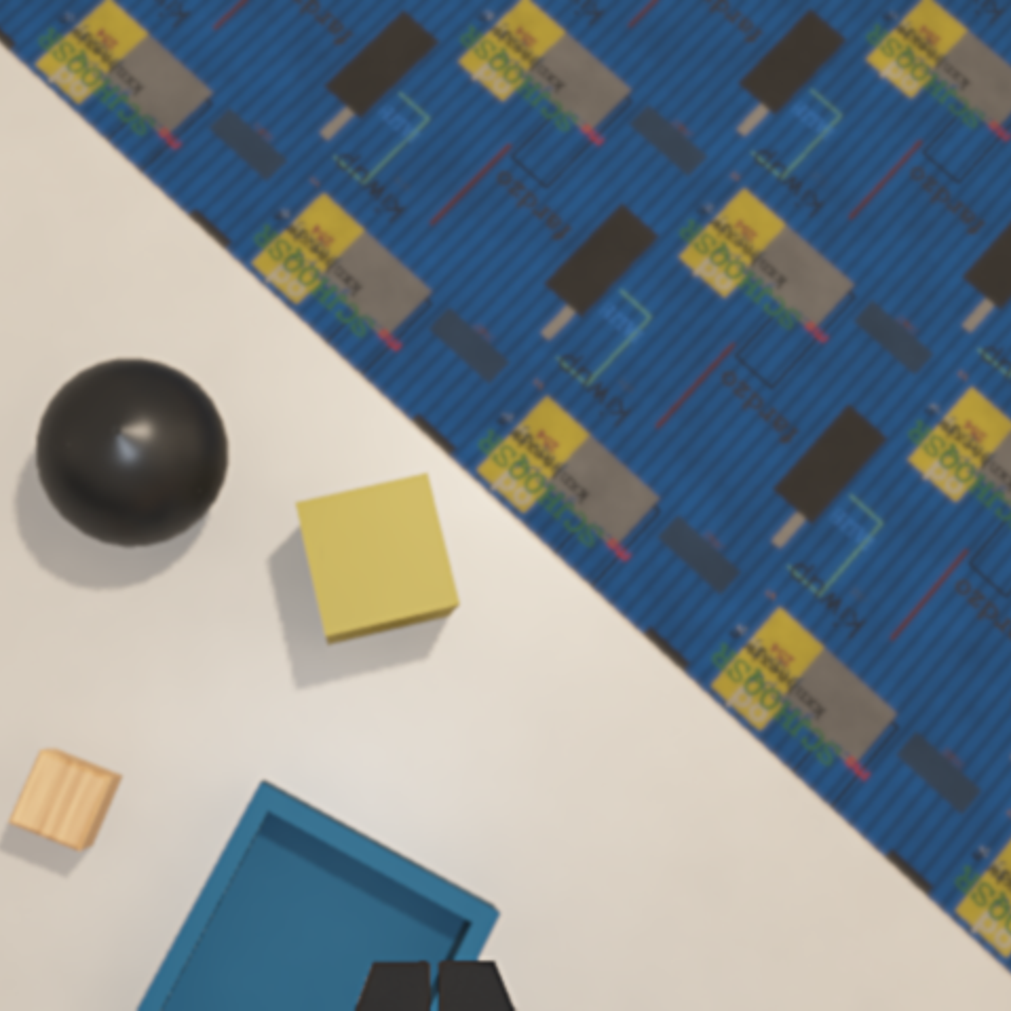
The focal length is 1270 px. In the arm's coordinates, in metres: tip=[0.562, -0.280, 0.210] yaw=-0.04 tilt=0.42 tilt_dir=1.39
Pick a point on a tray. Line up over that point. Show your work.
Tray: at (311, 917)
Going straight down, the gripper lands at: (382, 840)
Offset right in the image ~ -0.026 m
Offset up in the image ~ -0.026 m
Image right, in the arm's axes = (cos(yaw), sin(yaw)) = (cos(-0.04), sin(-0.04)) = (0.999, -0.040)
Image up, in the arm's axes = (-sin(yaw), cos(yaw)) = (0.040, 0.999)
Move = offset right * image right + offset up * image up = -0.026 * (0.999, -0.040) + (-0.026) * (0.040, 0.999) = (-0.027, -0.025) m
Goal = tip + move = (0.562, -0.280) + (-0.027, -0.025) = (0.535, -0.305) m
Length of the move = sqrt((-0.027)**2 + (-0.025)**2) = 0.037 m
Lined up before the move (within 0.02 m)? 0.037 >= 0.02, so no
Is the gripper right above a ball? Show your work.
Ball: at (131, 452)
Going straight down, the gripper lands at: (382, 840)
Offset right in the image ~ -0.083 m
Offset up in the image ~ 0.130 m
Image right, in the arm's axes = (cos(yaw), sin(yaw)) = (cos(-0.04), sin(-0.04)) = (0.999, -0.040)
Image up, in the arm's axes = (-sin(yaw), cos(yaw)) = (0.040, 0.999)
Move = offset right * image right + offset up * image up = -0.083 * (0.999, -0.040) + 0.130 * (0.040, 0.999) = (-0.078, 0.133) m
Goal = tip + move = (0.562, -0.280) + (-0.078, 0.133) = (0.484, -0.147) m
Length of the move = sqrt((-0.078)**2 + 0.133**2) = 0.154 m
Lined up (within 0.02 m)? 0.154 >= 0.02, so no
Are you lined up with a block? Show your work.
Block: at (378, 558)
Going straight down, the gripper lands at: (382, 840)
Offset right in the image ~ -0.002 m
Offset up in the image ~ 0.097 m
Image right, in the arm's axes = (cos(yaw), sin(yaw)) = (cos(-0.04), sin(-0.04)) = (0.999, -0.040)
Image up, in the arm's axes = (-sin(yaw), cos(yaw)) = (0.040, 0.999)
Move = offset right * image right + offset up * image up = -0.002 * (0.999, -0.040) + 0.097 * (0.040, 0.999) = (0.002, 0.097) m
Goal = tip + move = (0.562, -0.280) + (0.002, 0.097) = (0.564, -0.183) m
Length of the move = sqrt(0.002**2 + 0.097**2) = 0.097 m
Lined up (within 0.02 m)? 0.097 >= 0.02, so no
